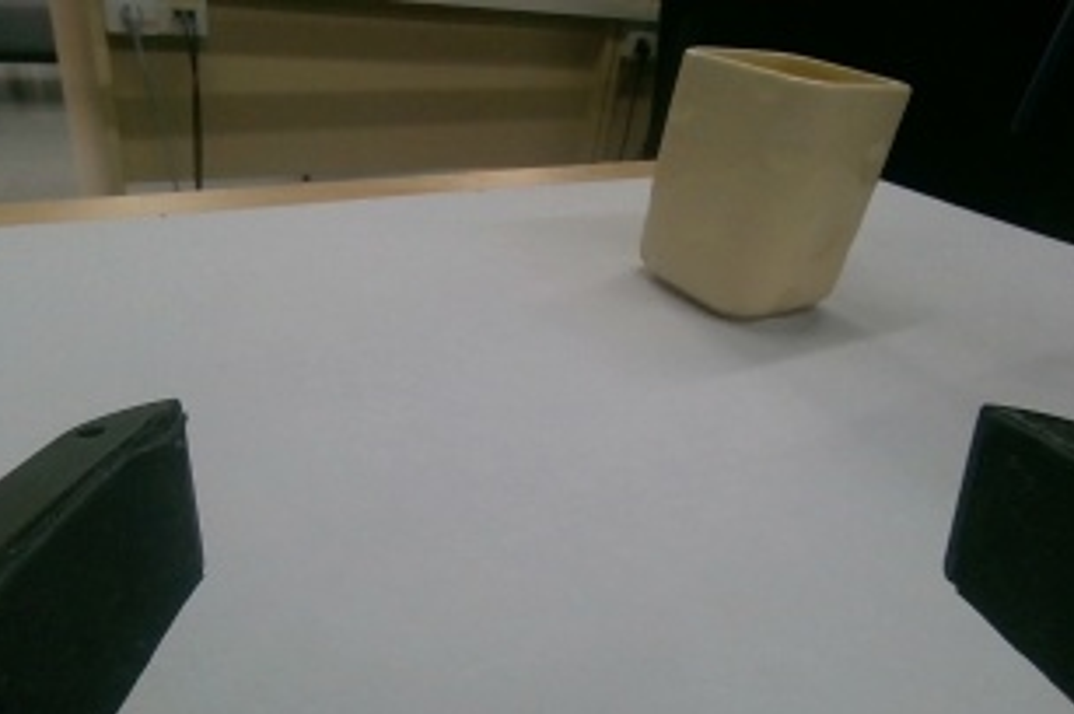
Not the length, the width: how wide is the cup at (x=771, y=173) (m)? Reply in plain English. From the image, the width of the cup at (x=771, y=173) is estimated at 0.10 m.
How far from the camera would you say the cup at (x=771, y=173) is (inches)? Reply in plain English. Along the camera's viewing axis, the cup at (x=771, y=173) is 13 in out.
